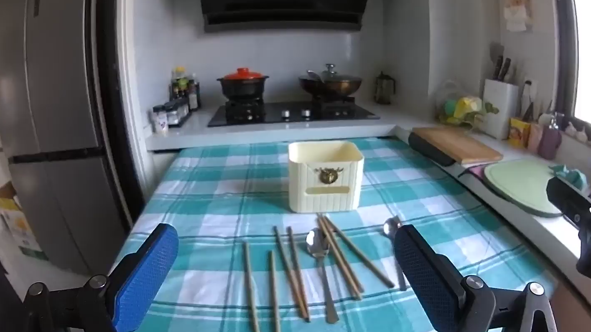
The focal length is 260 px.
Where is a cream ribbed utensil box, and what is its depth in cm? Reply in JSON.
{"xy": [324, 171], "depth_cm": 53.2}
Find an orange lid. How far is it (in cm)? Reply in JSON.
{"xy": [243, 73], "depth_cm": 116.6}
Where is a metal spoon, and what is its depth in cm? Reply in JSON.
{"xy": [318, 246], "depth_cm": 45.3}
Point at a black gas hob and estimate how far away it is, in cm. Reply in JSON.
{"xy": [236, 112], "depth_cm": 117.7}
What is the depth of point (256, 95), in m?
1.203
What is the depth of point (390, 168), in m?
0.769
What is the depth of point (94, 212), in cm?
95.0
